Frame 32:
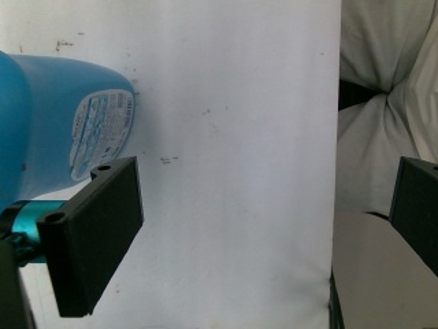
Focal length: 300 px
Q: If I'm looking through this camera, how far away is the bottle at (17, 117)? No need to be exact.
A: about 4 inches
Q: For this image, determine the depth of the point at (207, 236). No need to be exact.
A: about 12 inches
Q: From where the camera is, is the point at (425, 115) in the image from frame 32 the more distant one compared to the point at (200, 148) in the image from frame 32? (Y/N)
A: Y
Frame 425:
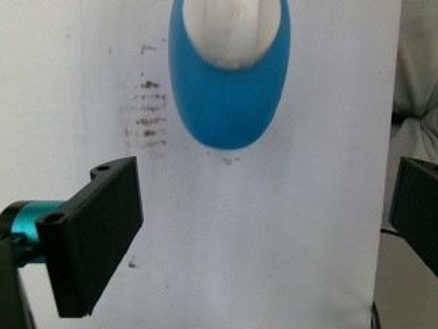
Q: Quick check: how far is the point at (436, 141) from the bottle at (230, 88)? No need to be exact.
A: about 17 inches
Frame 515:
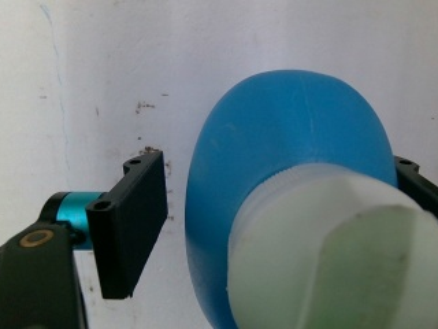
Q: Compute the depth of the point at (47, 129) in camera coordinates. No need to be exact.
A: about 9 inches
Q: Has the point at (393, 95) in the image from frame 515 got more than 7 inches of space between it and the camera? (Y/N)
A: Y
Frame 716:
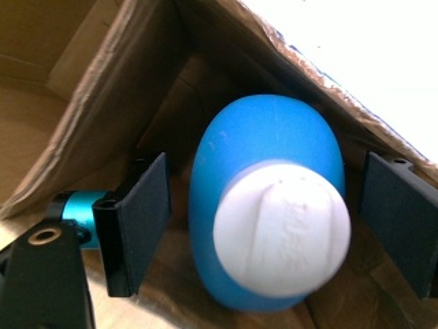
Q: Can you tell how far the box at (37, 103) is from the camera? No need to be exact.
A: about 8 inches
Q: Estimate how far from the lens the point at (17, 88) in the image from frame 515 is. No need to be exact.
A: about 9 inches
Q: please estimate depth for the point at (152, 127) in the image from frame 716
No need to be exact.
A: about 10 inches
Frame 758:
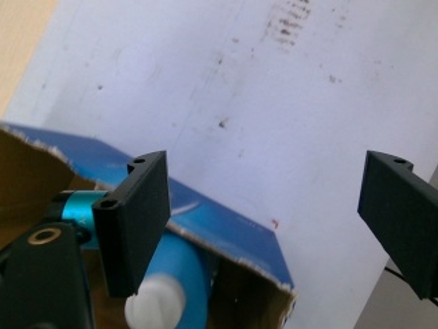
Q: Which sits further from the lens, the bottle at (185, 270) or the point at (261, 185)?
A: the point at (261, 185)
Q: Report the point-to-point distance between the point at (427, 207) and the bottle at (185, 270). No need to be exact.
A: about 6 inches
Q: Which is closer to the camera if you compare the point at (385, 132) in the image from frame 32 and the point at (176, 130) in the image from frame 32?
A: the point at (176, 130) in the image from frame 32
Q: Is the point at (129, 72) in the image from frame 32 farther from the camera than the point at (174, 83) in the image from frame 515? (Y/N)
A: Y
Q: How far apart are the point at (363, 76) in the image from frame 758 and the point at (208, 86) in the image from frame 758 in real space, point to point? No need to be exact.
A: about 7 inches
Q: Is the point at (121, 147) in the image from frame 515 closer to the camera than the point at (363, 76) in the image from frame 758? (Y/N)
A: Y
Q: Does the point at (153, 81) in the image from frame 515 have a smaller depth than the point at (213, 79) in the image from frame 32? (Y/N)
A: Y
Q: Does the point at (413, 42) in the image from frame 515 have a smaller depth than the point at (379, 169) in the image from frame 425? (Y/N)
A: Y
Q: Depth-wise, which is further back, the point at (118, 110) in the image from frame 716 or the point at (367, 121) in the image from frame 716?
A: the point at (118, 110) in the image from frame 716
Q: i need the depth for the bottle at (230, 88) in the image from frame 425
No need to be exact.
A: about 4 inches
